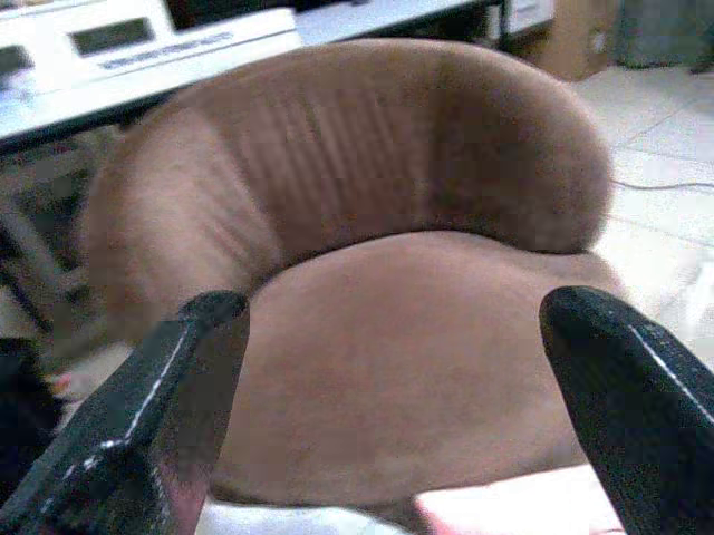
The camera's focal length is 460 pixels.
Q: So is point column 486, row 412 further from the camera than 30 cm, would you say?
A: Yes.
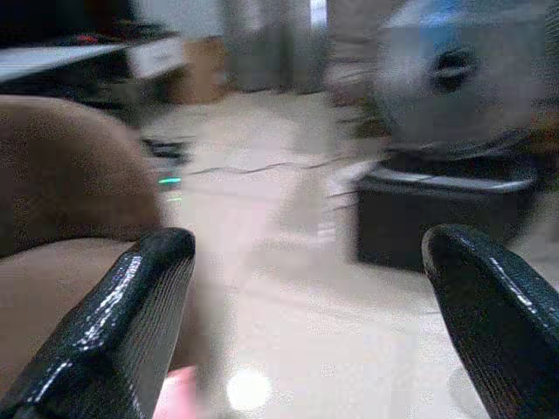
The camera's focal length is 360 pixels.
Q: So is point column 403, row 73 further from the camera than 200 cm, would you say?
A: No.
